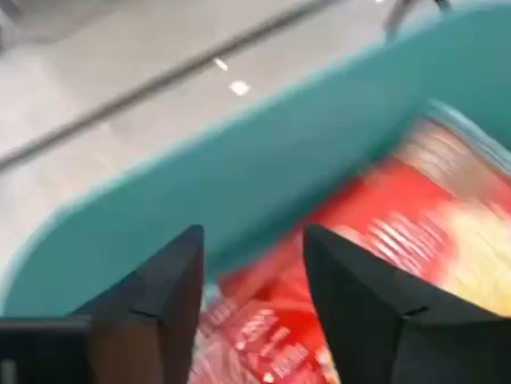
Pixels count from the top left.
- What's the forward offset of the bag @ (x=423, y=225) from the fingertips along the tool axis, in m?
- About 0.07 m along the axis.
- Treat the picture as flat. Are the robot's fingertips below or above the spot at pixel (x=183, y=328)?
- The robot's fingertips appear above the spot at pixel (x=183, y=328) in the picture.
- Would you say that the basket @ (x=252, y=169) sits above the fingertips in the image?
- Yes.
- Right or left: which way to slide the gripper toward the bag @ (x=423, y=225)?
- Right, judging by the image.
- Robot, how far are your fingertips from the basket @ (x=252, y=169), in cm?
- Something like 8 cm.
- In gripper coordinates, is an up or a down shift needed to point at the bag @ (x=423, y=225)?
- Move the gripper down.
